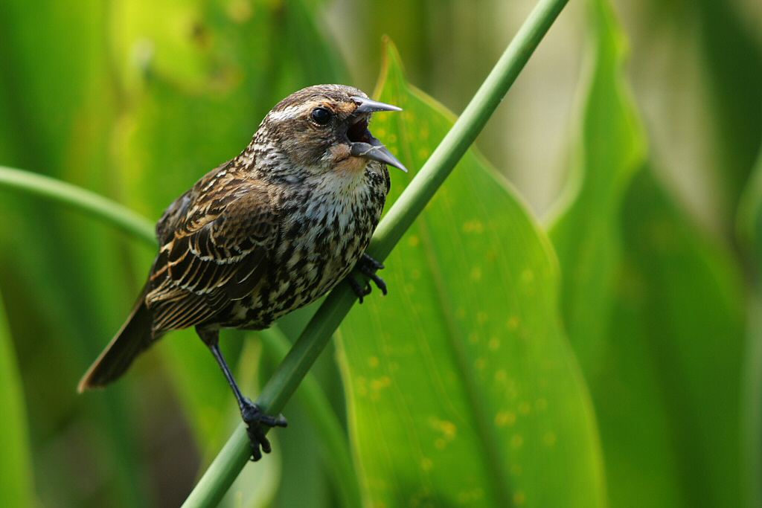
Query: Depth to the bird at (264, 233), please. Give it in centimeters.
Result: Roughly 46.8 cm.
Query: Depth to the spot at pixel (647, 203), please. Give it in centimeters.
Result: Roughly 68.6 cm.
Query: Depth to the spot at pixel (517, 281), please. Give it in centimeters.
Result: Roughly 53.6 cm.
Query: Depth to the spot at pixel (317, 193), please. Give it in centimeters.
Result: Roughly 46.5 cm.
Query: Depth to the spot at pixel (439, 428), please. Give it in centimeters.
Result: Roughly 54.6 cm.
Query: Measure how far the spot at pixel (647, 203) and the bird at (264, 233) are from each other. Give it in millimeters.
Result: Roughly 298 mm.
